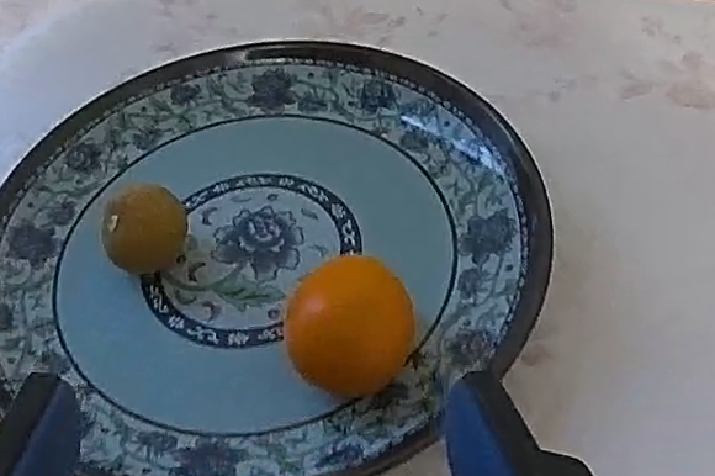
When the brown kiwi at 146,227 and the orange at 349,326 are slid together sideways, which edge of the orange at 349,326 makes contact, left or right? left
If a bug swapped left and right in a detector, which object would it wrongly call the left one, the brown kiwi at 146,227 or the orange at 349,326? the orange
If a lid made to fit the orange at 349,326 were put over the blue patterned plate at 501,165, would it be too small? yes
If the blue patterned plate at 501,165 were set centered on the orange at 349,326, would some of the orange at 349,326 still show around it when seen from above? no
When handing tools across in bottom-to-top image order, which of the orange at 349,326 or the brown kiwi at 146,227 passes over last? the brown kiwi
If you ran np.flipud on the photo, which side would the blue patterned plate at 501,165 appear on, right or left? right
